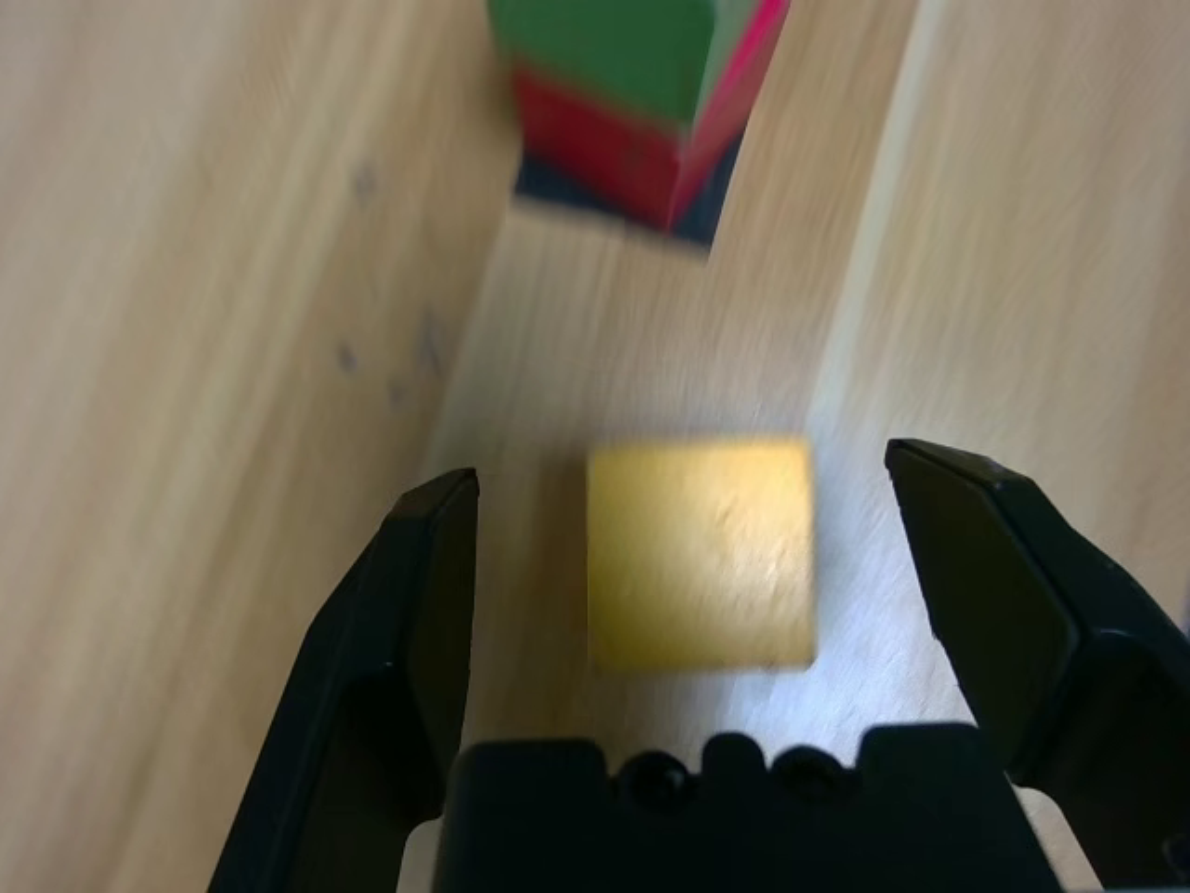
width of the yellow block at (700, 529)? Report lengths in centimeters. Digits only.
3.7

